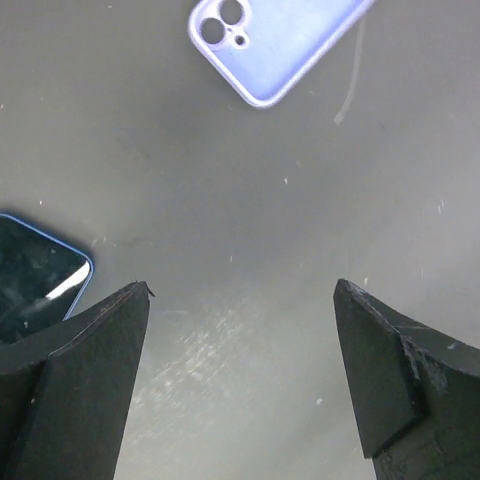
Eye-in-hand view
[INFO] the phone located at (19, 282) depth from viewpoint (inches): 9.7
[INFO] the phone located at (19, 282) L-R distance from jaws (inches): left: 5.5
